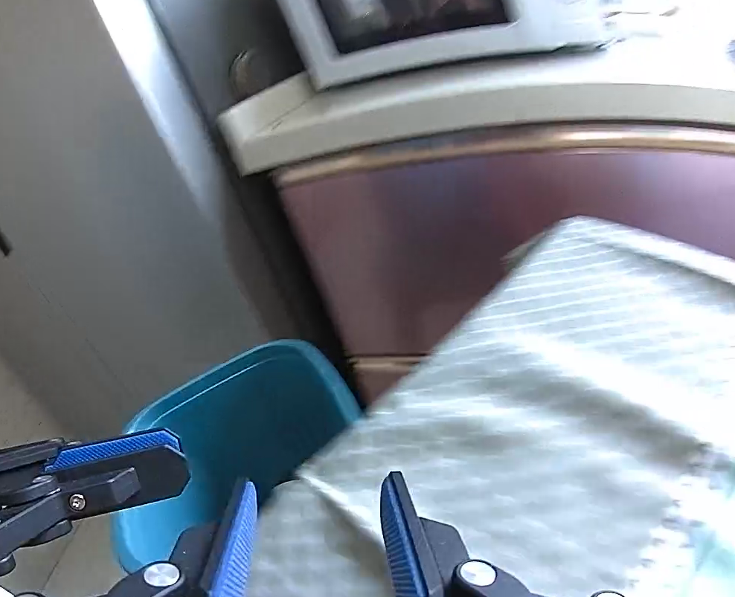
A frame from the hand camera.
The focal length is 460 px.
> I need the actual distance from the point at (500, 564) to the point at (454, 24), not the on-screen one.
A: 64.6cm
B: 120.0cm
A
> Which is nearest the camera out of the point at (539, 250) and the point at (454, 157)?
A: the point at (539, 250)
B: the point at (454, 157)
A
> Between the point at (570, 290) and the point at (500, 564), which is at greater depth?
A: the point at (570, 290)
B: the point at (500, 564)
A
> Who is nearer to the camera, the point at (9, 352) or the point at (454, 24)?
A: the point at (454, 24)
B: the point at (9, 352)
A
> how far is it the point at (454, 157) to the point at (539, 250)
A: 36.0cm
B: 21.3cm
C: 12.6cm
B
> What's the depth of the point at (31, 429) in this frame?
A: 199.6cm
B: 100.8cm
B
> Give me the direct distance from the point at (570, 290) to the point at (9, 352).
A: 124.3cm
B: 37.3cm
C: 68.1cm
A
